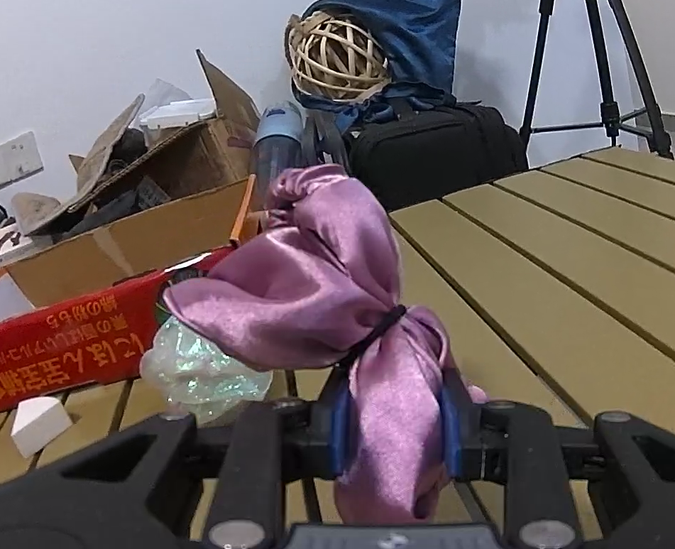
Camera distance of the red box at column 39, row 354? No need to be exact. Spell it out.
Thirty-four centimetres
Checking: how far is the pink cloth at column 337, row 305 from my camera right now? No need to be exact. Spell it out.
Thirteen centimetres
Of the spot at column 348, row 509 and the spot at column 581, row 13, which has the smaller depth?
The spot at column 348, row 509
